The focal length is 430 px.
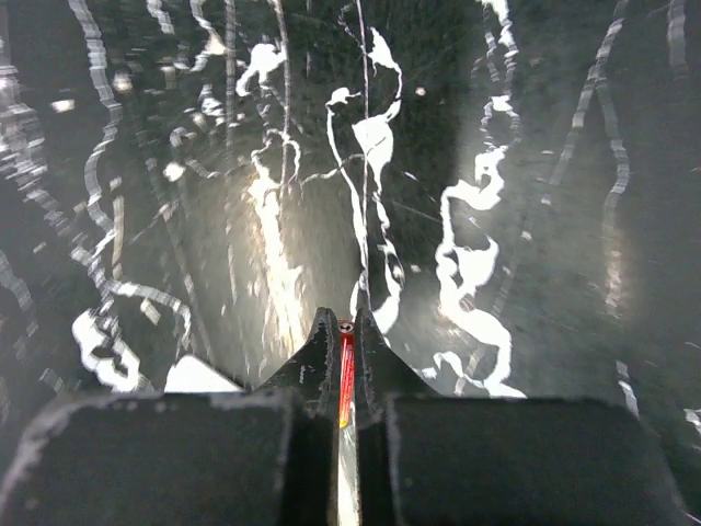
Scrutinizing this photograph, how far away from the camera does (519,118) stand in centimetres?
15.0

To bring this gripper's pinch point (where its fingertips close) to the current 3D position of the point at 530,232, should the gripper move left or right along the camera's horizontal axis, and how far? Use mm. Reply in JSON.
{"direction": "right", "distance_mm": 68}

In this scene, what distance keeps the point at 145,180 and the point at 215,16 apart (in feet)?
0.220

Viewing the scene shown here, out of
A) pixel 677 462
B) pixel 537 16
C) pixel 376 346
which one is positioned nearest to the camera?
pixel 376 346

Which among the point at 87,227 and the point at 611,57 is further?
the point at 87,227

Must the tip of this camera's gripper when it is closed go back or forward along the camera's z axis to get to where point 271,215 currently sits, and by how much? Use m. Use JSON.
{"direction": "forward", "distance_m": 0.021}

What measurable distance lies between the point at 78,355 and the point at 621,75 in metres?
0.253

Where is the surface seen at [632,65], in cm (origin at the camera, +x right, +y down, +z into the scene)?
(9.2, -6.7, 14.1)

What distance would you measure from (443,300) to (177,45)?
0.138m

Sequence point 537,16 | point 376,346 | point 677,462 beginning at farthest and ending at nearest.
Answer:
point 677,462, point 537,16, point 376,346

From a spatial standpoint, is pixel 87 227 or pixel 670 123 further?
pixel 87 227

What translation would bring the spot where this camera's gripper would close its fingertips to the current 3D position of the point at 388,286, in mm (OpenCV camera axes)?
(15, -12, 26)

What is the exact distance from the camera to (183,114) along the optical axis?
6.32 inches

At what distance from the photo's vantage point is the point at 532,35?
0.141 m

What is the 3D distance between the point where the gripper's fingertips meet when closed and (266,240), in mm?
52

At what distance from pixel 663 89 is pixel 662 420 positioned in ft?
0.444

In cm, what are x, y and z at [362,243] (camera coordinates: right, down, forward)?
(0.3, -0.9, 17.0)

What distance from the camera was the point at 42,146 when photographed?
17.0 centimetres

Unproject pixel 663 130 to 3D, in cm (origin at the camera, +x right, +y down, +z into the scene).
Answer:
(10.6, -4.7, 14.6)

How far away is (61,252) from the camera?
18.5cm

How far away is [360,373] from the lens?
0.091 metres

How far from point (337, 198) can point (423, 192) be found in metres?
0.033

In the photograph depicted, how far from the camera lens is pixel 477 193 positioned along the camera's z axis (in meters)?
0.160

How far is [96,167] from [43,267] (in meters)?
0.056

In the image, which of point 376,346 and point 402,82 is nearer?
point 376,346

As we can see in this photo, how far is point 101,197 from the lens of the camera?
175 millimetres

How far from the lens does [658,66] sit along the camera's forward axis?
0.140 metres
